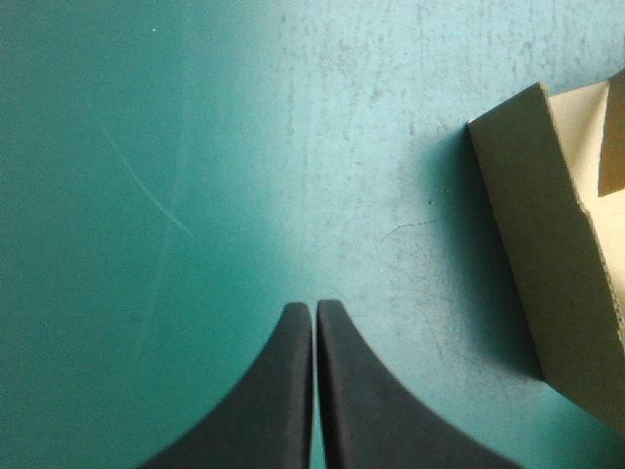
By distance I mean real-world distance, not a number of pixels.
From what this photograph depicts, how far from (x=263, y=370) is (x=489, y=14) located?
314 millimetres

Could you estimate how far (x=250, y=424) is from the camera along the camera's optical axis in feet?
0.225

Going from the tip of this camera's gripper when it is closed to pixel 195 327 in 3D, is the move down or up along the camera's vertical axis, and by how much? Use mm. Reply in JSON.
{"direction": "down", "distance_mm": 40}

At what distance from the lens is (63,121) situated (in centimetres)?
29.8

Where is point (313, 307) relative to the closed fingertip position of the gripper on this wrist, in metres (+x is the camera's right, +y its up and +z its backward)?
(0.002, -0.029, -0.181)

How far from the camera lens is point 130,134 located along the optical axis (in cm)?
30.0

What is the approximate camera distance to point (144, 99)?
0.992 feet

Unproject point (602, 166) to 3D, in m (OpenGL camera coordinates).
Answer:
(0.192, 0.029, -0.320)

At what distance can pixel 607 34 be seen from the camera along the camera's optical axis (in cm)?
33.0

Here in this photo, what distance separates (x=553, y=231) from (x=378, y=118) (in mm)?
123

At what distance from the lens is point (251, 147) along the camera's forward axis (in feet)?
1.001

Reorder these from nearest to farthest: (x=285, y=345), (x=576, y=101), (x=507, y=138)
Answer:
1. (x=285, y=345)
2. (x=507, y=138)
3. (x=576, y=101)

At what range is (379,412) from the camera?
0.071 m

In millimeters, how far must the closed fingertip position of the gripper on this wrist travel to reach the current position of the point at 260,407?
48

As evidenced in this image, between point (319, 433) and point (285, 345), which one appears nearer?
point (285, 345)

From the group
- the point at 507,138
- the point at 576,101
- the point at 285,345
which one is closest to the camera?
the point at 285,345

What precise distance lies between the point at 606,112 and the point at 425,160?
125mm

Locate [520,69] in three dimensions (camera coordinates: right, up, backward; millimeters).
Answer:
(141, 93, -323)

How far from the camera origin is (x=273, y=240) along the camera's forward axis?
303mm

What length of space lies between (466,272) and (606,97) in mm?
150

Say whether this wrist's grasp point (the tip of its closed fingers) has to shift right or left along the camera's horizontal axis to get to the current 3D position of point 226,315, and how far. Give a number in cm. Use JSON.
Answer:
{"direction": "left", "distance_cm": 5.3}

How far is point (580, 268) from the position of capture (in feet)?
0.781

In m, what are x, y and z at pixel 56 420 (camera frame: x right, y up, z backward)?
(-0.148, -0.123, -0.286)

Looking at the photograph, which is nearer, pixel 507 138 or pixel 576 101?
pixel 507 138

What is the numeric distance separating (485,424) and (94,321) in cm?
24.9

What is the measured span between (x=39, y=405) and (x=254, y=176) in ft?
0.607

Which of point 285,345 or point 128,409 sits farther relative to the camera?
point 128,409
